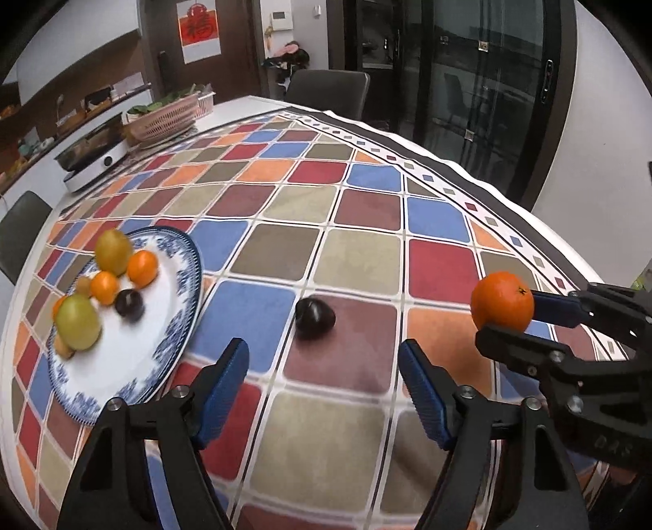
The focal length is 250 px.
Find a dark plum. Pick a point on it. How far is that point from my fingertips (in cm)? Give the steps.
Where the fingertips would meet: pixel (322, 342), depth ≈ 13.1 cm
Dark plum: pixel (315, 317), depth ≈ 15.1 cm
Ahead = object depth - fingertip depth = 15.1 - 13.1 = 2.0 cm
Right of the fingertips ≈ -0.5 cm
Down from the fingertips ≈ -1.0 cm
Distance = sqrt(ahead^2 + right^2 + down^2) = sqrt(2.0^2 + (-0.5)^2 + (-1.0)^2) = 2.3 cm
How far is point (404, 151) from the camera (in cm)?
35.4
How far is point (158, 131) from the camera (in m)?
0.469
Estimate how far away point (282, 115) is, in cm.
53.3
